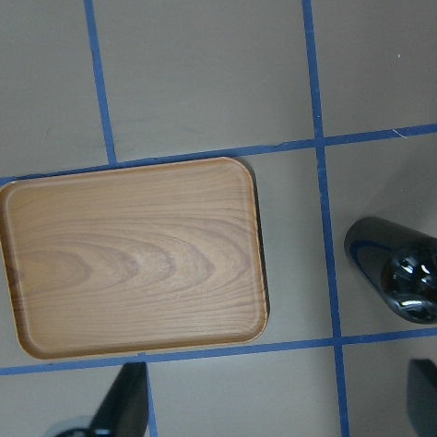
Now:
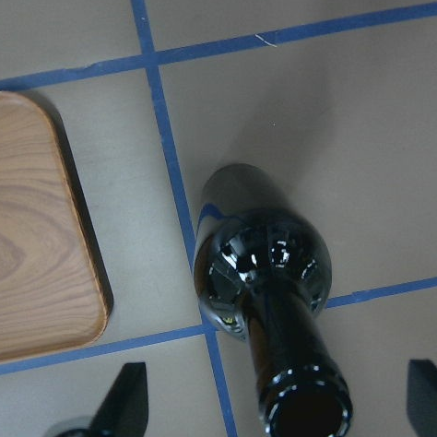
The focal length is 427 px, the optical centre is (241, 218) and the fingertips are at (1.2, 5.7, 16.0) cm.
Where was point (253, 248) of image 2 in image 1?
[423, 261]
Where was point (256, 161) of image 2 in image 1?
[387, 215]
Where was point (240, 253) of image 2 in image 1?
[414, 265]
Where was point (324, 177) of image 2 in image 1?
out of view
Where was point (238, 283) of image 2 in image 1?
[417, 281]
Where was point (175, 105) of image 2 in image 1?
[333, 173]
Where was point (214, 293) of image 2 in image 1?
[397, 289]
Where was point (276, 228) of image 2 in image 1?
[435, 249]
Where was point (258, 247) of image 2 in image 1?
[426, 261]
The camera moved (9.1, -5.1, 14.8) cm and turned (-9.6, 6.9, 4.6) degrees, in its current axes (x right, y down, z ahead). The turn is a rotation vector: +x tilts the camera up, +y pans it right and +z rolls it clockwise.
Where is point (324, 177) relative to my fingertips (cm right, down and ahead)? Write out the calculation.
Same point in image 1: out of view, so can't triangulate
Depth ≈ 37.0 cm
Right of the camera = (x − centre x) × depth ÷ focal length = (324 − 241) × 37.0 ÷ 427 = 7.2 cm
Down from the camera = (y − centre y) × depth ÷ focal length = (177 − 218) × 37.0 ÷ 427 = -3.6 cm
Offset = (right, down, depth) − fingertips = (7.2, -3.6, 37.0) − (1.2, 5.7, 16.0) = (6.0, -9.3, 21.0) cm
Would closing now pinch that exact spot? no
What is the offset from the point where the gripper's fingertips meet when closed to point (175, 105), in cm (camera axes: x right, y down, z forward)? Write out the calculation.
Same point in image 1: (333, 173)
Lens distortion: small
Without the rotation = (333, 173) rotated by (9.6, -6.9, -4.6) degrees = (276, 95)
Disparity in x = 276 − 175 = 101 px
Pixels from centre = 276 − 241 = 35 px
Depth = (focal length × move right − pixels from centre × move ahead) ÷ disparity = (427 × 9.1 − 35 × 14.8) ÷ 101 = (3885.7 − 518) ÷ 101 = 3367.7 ÷ 101 = 33.3 cm
Right of the camera = (x − centre x) × depth ÷ focal length = (175 − 241) × 33.3 ÷ 427 = -5.1 cm
Down from the camera = (y − centre y) × depth ÷ focal length = (105 − 218) × 33.3 ÷ 427 = -8.8 cm
Offset = (right, down, depth) − fingertips = (-5.1, -8.8, 33.3) − (1.2, 5.7, 16.0) = (-6.3, -14.5, 17.3) cm
Would closing now pinch that exact spot? no
